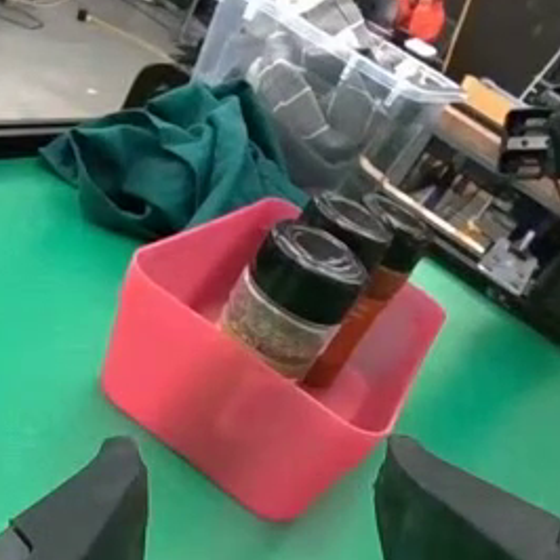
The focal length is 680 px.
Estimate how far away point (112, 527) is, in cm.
7.7
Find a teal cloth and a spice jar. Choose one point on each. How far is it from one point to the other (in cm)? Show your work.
Teal cloth: at (169, 163), depth: about 50.0 cm
Spice jar: at (304, 278), depth: about 27.6 cm
Offset across the image: about 12.7 cm
Depth offset = 50.0 - 27.6 = 22.4 cm
Total distance = sqrt(offset across the image^2 + depth offset^2) = sqrt(12.7^2 + 22.4^2) = 25.7 cm
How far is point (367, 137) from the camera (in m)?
0.615
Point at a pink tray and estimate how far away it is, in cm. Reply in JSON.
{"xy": [276, 436], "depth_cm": 29.8}
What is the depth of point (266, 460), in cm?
31.2
